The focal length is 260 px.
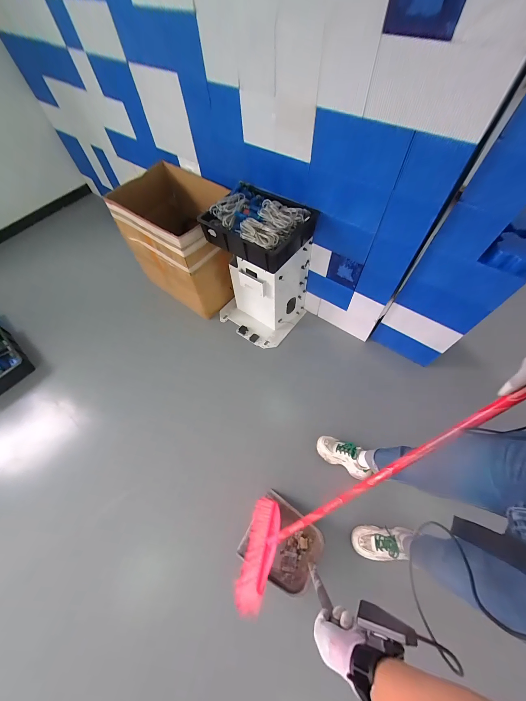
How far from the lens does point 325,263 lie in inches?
45.02

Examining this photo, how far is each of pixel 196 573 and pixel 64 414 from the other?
1.00 metres

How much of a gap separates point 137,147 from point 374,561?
6.936 ft

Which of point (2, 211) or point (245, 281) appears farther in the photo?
point (2, 211)

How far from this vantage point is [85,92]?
1302 mm

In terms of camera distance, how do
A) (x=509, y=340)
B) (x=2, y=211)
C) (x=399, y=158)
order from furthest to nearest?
1. (x=2, y=211)
2. (x=509, y=340)
3. (x=399, y=158)

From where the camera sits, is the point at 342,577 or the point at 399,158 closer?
the point at 399,158

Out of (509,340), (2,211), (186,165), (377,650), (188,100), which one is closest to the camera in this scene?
(377,650)

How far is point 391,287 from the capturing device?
3.472 ft

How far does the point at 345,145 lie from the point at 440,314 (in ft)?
2.23

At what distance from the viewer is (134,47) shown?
981mm

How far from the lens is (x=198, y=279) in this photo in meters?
1.22

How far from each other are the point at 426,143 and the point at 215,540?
1.34m

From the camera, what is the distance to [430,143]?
64.9cm

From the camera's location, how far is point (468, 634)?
2.265 ft

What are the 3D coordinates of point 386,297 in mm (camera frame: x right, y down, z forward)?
(520, -221, 1098)

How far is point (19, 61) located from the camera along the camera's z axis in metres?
1.41

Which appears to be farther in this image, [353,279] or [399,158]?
[353,279]

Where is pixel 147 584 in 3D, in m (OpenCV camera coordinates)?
(-0.348, 0.707, 0.791)

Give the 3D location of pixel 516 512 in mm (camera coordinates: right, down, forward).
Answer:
(352, 224, 362)

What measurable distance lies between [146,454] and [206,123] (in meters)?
1.31

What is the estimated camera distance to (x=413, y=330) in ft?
3.87

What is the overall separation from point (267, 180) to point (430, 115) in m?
0.56
